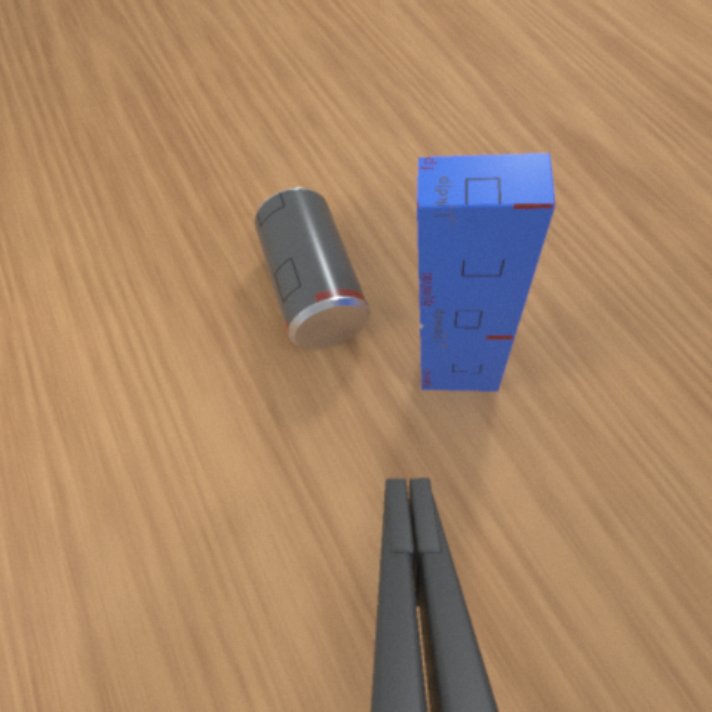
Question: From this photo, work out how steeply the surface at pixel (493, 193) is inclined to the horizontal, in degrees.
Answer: 0

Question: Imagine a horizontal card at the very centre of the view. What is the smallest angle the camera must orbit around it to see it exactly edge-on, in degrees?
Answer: 63

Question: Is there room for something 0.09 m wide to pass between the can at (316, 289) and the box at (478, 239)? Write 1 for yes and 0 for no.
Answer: 0

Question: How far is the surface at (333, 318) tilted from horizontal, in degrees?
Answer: 90

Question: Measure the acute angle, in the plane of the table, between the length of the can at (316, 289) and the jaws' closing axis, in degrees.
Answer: 72

